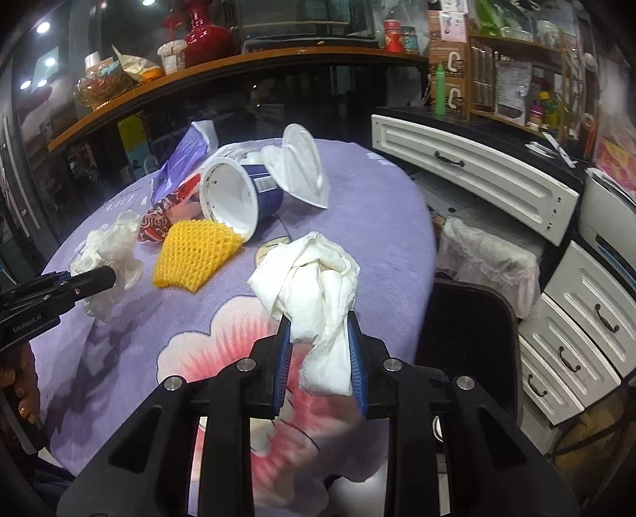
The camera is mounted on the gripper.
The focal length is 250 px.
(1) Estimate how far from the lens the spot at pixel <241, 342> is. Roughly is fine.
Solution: The spot at pixel <241, 342> is at a depth of 0.16 meters.
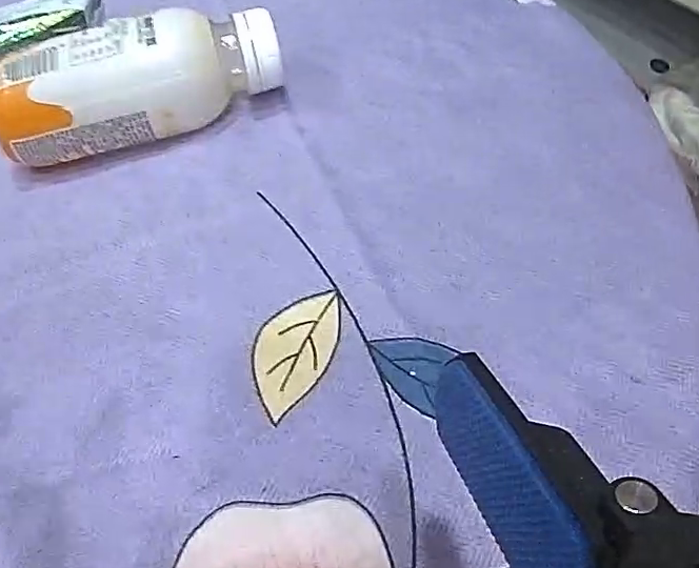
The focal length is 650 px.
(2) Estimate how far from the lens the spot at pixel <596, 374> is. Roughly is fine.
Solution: The spot at pixel <596, 374> is at a depth of 0.20 meters.
